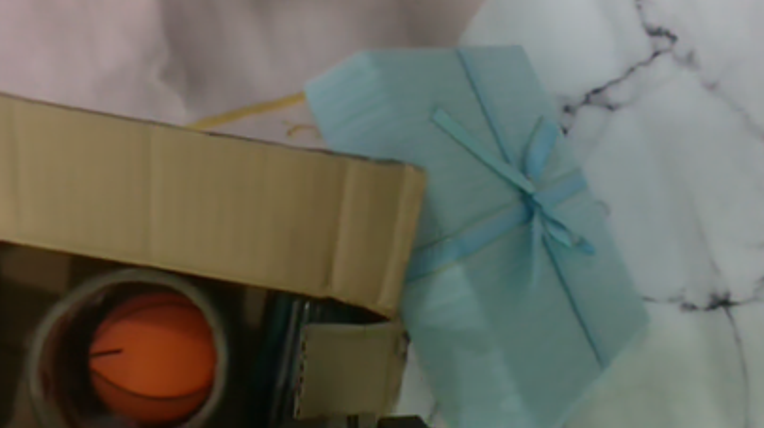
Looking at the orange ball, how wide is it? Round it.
6 cm.
